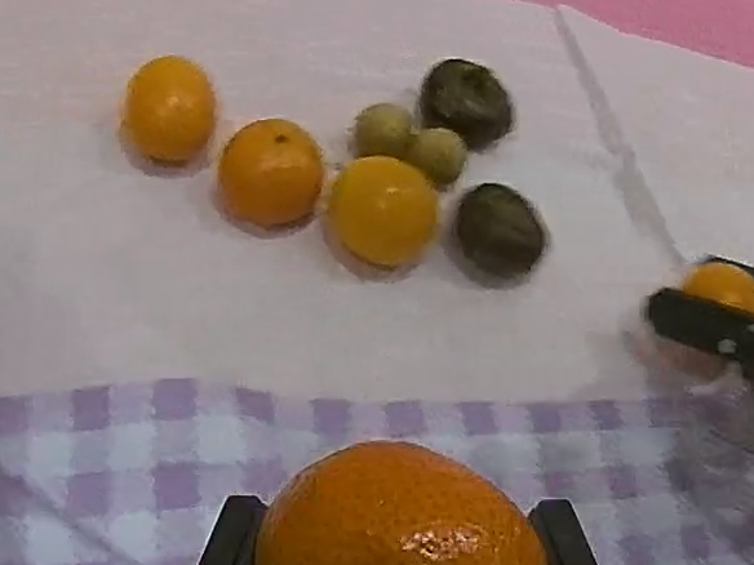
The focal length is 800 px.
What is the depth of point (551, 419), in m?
0.275
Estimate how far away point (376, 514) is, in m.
0.097
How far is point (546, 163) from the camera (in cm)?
35.0
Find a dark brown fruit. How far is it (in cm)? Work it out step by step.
Location: (466, 99)
Edge pixels: (424, 83), (511, 124)
Apparent size = sqrt((511 - 424)^2 + (124 - 83)^2) = 96 px
True size ≈ 4.1 cm
Depth = focal length * true size / apparent size = 800 * 4.1 / 96 = 34.2 cm
